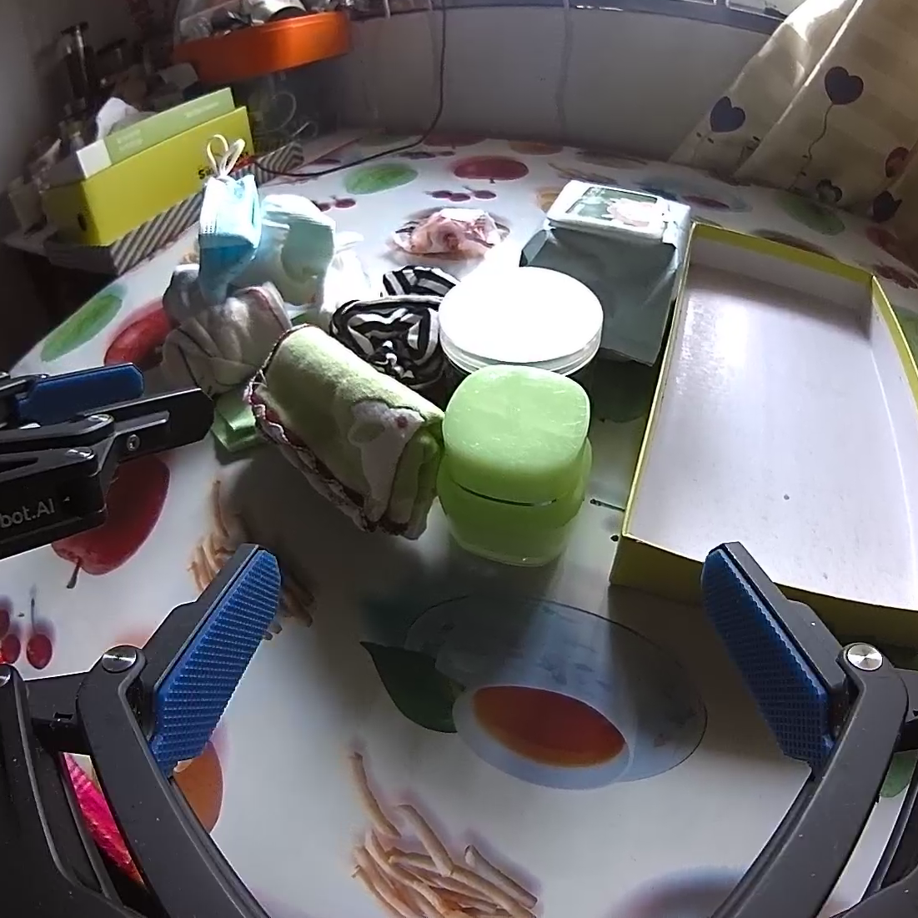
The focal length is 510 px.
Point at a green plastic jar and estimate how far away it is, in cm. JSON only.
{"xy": [514, 472], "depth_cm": 15.6}
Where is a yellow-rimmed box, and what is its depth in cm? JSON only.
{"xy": [791, 430], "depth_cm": 23.3}
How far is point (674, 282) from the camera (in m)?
0.24
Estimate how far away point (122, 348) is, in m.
0.32
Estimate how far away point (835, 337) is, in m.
0.29
